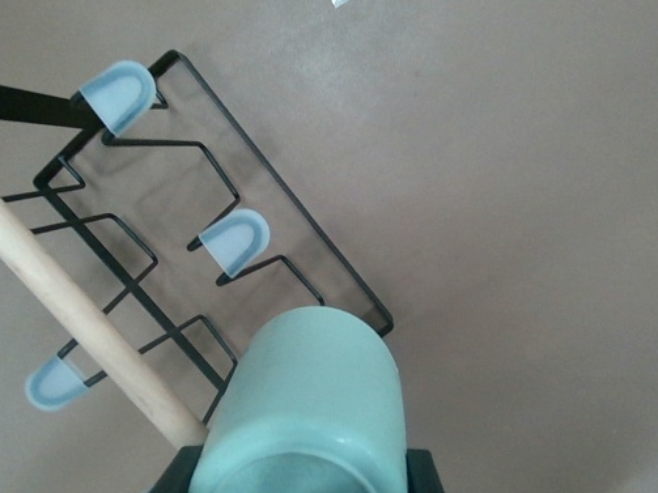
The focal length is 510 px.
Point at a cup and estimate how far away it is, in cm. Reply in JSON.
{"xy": [308, 458], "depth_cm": 11.6}
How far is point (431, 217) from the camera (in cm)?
33.7
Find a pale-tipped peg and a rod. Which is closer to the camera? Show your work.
Pale-tipped peg: at (237, 242), depth ≈ 19.6 cm
Rod: at (45, 293), depth ≈ 17.4 cm
Compare the depths: 17.4 < 19.6
Answer: rod
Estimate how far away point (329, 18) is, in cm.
30.8
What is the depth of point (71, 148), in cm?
32.7
